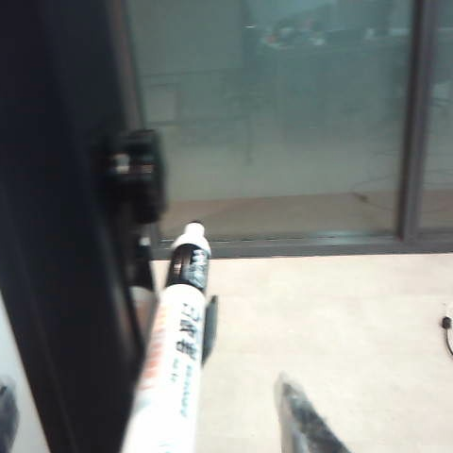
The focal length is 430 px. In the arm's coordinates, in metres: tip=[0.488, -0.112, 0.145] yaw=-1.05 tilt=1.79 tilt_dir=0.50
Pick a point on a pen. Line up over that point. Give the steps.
Pen: pixel (183, 350)
Going straight down, the gripper lands at: (147, 396)
Offset right in the picture ~ 0.007 m
Offset up in the picture ~ 0.013 m
Picture right, in the arm's axes = (cos(yaw), sin(yaw)) = (cos(-1.05), sin(-1.05)) = (0.498, -0.867)
Picture up, in the arm's axes = (-sin(yaw), cos(yaw)) = (0.867, 0.498)
Move = offset right * picture right + offset up * picture up = 0.007 * (0.498, -0.867) + 0.013 * (0.867, 0.498) = (0.015, 0.000) m
Goal = tip + move = (0.488, -0.112) + (0.015, 0.000) = (0.503, -0.112) m
Distance to move = sqrt(0.015**2 + 0.000**2) = 0.015 m
Lined up already (within 0.02 m)? 0.015 < 0.02, so yes
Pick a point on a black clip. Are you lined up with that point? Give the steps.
Black clip: pixel (135, 174)
Going straight down, the gripper lands at: (147, 396)
Offset right in the picture ~ 0.001 m
Offset up in the picture ~ 0.011 m
Picture right, in the arm's axes = (cos(yaw), sin(yaw)) = (cos(-1.05), sin(-1.05)) = (0.498, -0.867)
Picture up, in the arm's axes = (-sin(yaw), cos(yaw)) = (0.867, 0.498)
Move = offset right * picture right + offset up * picture up = 0.001 * (0.498, -0.867) + 0.011 * (0.867, 0.498) = (0.010, 0.005) m
Goal = tip + move = (0.488, -0.112) + (0.010, 0.005) = (0.498, -0.107) m
Distance to move = sqrt(0.010**2 + 0.005**2) = 0.011 m
Lined up (within 0.02 m)? 0.011 < 0.02, so yes
